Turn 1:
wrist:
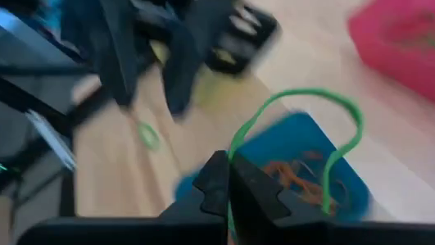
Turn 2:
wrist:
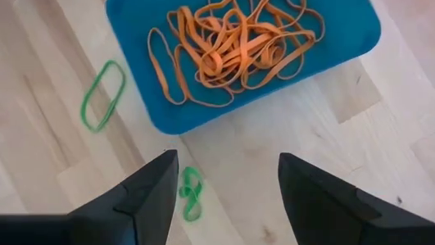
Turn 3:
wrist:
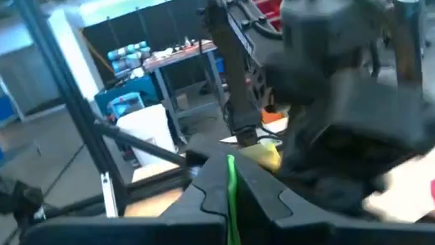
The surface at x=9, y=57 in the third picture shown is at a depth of 3.967 metres.
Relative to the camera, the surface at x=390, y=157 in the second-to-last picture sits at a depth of 0.262 metres.
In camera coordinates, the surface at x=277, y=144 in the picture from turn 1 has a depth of 0.331 metres.
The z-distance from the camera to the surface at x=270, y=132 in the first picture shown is 0.314 metres.
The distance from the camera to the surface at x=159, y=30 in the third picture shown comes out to 4.161 metres.
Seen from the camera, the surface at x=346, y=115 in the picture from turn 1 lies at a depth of 0.342 metres.
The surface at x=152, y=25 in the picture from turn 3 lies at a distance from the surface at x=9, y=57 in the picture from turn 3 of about 2.282 metres.
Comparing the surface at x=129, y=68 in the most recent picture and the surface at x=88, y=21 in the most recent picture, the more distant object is the surface at x=88, y=21 in the most recent picture.
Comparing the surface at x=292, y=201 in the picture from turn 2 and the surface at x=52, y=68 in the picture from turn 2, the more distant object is the surface at x=52, y=68 in the picture from turn 2.
